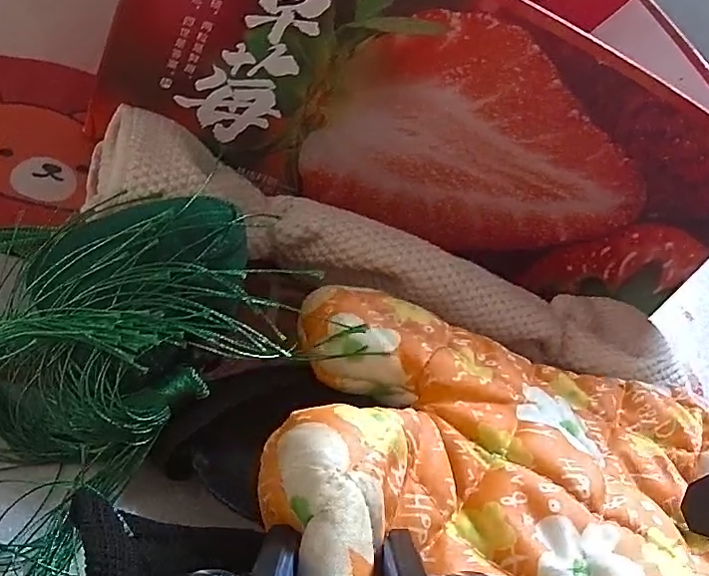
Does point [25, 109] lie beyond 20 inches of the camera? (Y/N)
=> N
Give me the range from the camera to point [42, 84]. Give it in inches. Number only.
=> 12.3
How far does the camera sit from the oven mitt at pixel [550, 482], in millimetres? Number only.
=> 185
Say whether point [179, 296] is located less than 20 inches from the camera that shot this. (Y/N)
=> Y
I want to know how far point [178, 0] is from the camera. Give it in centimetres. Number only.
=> 25.8
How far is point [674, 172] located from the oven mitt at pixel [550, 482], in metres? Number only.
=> 0.195
